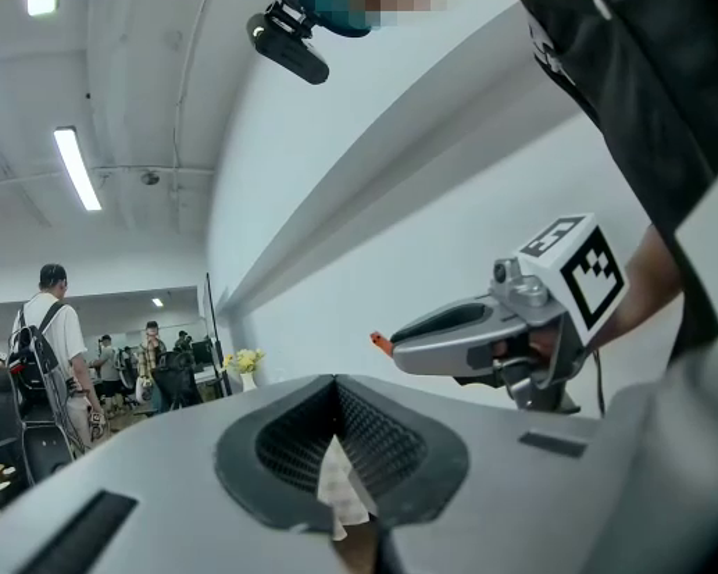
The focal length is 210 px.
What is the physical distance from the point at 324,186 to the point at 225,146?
1.637m

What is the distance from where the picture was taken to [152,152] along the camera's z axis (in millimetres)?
1301

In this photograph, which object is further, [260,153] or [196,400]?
[196,400]

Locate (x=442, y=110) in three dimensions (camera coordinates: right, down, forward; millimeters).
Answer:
(202, -391, 372)

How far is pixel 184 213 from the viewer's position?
232.5 cm

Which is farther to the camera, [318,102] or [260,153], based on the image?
[260,153]

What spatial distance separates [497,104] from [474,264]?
35.8cm

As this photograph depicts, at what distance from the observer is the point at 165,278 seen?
2.493 m

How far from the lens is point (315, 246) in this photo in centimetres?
84.2

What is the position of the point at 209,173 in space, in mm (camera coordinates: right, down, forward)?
(-1677, -1284, 1800)

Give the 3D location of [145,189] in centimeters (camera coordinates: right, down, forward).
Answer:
(-269.0, -120.3, 167.8)

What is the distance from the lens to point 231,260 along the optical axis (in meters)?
1.364

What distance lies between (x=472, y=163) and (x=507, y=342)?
42.1cm

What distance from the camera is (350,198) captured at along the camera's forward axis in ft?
2.141

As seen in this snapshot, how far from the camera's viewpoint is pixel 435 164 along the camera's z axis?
455 millimetres

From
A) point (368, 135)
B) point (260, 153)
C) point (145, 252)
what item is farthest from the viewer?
point (145, 252)

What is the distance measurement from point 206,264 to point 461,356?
3.804 m

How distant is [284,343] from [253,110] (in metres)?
1.419

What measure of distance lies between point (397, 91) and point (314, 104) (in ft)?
1.055

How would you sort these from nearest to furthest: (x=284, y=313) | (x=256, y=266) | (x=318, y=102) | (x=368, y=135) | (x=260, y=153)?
(x=368, y=135)
(x=318, y=102)
(x=260, y=153)
(x=256, y=266)
(x=284, y=313)

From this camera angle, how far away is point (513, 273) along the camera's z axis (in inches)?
7.00

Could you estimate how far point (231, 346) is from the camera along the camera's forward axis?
8.866 ft

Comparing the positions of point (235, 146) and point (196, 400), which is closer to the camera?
point (235, 146)
